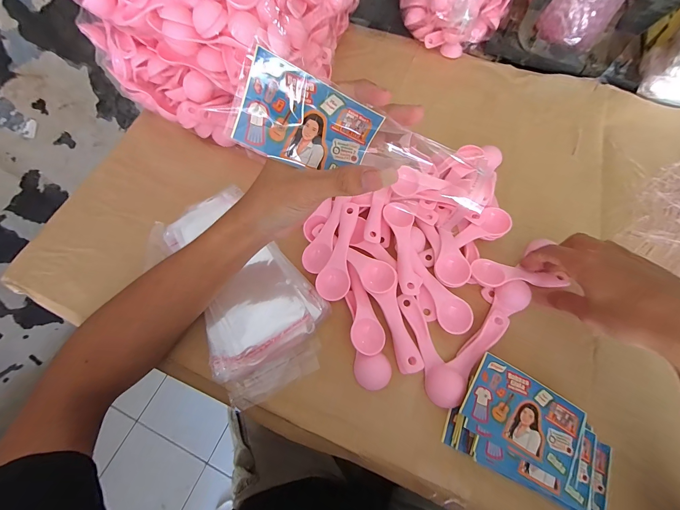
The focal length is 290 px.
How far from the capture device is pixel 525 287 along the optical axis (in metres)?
0.308

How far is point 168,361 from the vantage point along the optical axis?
0.975ft

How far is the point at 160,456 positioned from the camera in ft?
3.441

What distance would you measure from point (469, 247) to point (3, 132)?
100.5cm

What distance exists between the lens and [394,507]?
48.8 centimetres

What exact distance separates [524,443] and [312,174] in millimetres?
278

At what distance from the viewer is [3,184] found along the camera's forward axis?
69.3 cm

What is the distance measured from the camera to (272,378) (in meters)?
0.271

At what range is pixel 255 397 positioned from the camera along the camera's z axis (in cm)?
26.9

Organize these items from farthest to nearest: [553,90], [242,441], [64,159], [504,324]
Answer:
[64,159], [242,441], [553,90], [504,324]

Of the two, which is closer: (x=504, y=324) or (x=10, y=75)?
(x=504, y=324)

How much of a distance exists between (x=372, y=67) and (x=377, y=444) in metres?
0.517

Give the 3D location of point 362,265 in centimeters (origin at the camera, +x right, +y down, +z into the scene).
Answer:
(2.3, 1.1, 30.9)

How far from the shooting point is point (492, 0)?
454 mm

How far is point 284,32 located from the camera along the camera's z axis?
0.327m

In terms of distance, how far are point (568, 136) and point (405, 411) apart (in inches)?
17.40

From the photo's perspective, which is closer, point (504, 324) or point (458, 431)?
point (458, 431)

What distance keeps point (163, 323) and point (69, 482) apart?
0.441ft

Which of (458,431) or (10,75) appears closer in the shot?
(458,431)

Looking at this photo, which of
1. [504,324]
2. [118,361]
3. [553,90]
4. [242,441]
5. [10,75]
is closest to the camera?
[118,361]

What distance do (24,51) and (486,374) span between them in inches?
42.28

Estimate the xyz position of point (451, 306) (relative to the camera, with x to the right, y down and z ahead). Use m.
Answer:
(0.117, 0.054, 0.303)

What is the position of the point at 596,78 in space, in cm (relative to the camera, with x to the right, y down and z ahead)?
(40.3, -27.7, 45.3)
